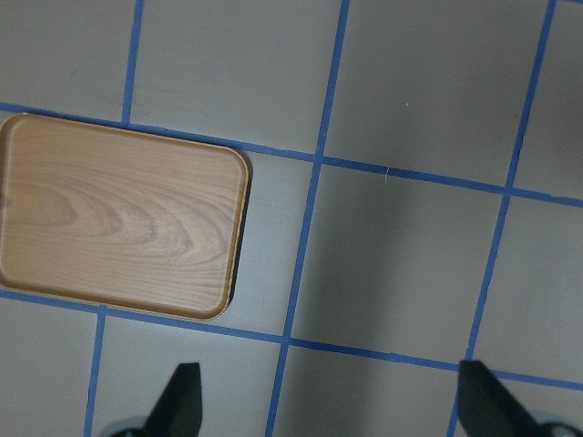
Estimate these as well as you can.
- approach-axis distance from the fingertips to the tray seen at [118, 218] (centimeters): 38
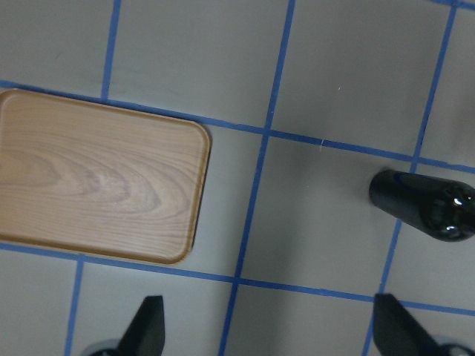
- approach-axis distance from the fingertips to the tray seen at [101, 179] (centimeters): 35
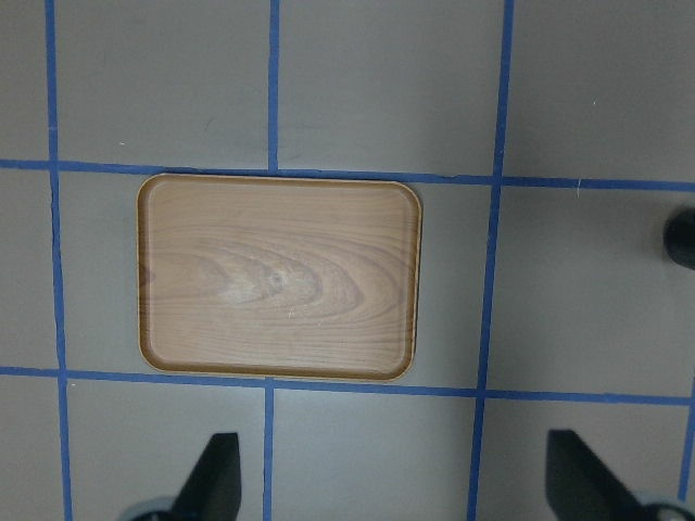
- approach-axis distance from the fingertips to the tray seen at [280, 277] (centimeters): 40
